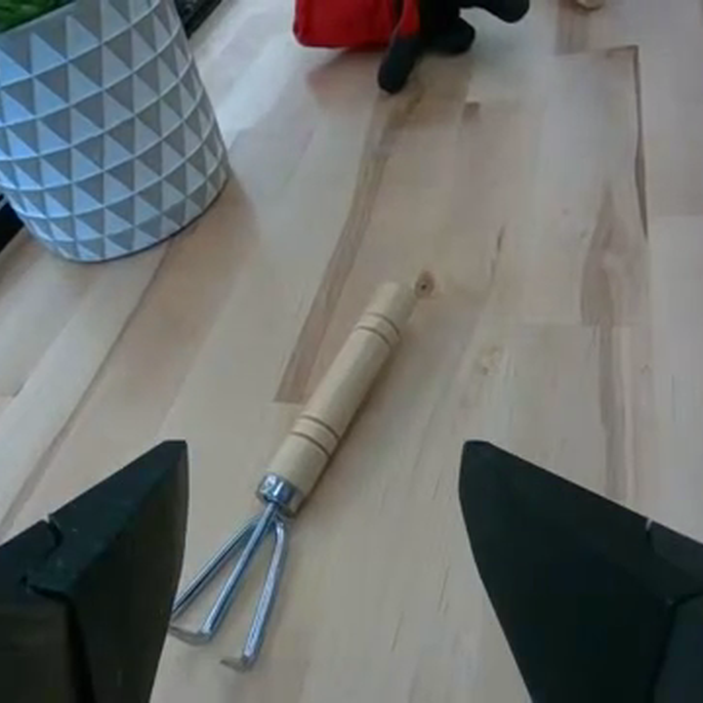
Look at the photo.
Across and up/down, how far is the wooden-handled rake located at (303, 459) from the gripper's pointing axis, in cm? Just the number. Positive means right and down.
0.1, 5.0
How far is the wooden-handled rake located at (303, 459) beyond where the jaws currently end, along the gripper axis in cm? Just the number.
9.1
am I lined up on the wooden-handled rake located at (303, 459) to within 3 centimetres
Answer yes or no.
no
